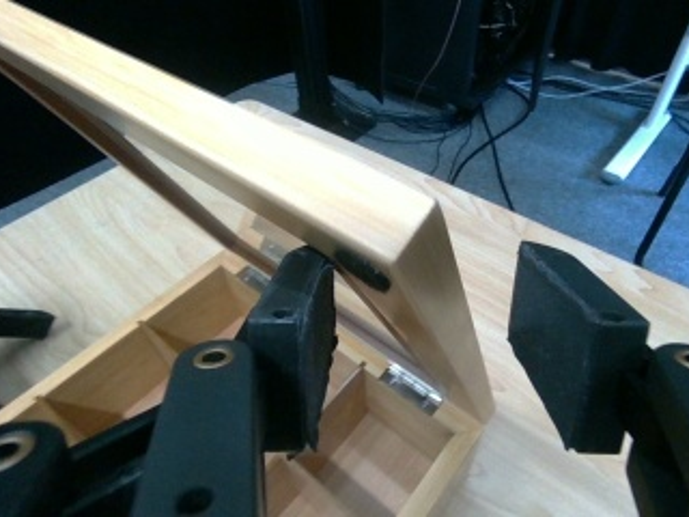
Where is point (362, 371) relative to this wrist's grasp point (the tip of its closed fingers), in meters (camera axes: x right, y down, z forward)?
(-0.005, 0.064, 0.180)

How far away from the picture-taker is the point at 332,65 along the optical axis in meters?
1.54

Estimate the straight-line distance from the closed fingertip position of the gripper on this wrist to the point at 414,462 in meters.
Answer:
0.24

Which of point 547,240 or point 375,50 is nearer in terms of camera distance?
point 547,240

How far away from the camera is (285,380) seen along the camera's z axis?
73 mm

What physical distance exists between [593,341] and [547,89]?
198.1 centimetres

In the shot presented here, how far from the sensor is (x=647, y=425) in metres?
0.07

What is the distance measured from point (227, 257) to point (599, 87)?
182.8 centimetres

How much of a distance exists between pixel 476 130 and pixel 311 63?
1.999ft

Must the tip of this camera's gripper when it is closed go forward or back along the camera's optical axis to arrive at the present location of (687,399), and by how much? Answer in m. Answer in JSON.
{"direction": "back", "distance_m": 0.056}

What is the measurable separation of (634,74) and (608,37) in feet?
0.60

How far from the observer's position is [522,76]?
6.007 ft

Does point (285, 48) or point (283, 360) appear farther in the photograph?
point (285, 48)

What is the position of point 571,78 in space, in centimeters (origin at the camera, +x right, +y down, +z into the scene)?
(89.5, -70.9, 177.4)

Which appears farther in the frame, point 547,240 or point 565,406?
point 547,240

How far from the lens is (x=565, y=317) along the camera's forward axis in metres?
0.08

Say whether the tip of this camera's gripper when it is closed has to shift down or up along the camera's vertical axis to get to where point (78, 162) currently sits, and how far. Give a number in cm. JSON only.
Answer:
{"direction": "up", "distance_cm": 20.4}

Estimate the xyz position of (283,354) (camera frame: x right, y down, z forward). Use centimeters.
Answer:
(-0.9, 1.4, 7.1)

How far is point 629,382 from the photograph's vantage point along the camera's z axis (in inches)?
2.70

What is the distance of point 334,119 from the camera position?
1648 millimetres

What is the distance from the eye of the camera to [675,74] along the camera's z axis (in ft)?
4.24

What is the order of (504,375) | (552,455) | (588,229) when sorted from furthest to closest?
(588,229), (504,375), (552,455)

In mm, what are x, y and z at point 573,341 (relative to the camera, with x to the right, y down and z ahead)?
(38, 14, 75)

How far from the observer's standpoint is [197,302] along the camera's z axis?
0.36 meters

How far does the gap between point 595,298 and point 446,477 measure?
0.20 meters

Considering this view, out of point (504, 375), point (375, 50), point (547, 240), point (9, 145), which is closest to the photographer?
point (504, 375)

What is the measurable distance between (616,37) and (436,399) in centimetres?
193.8
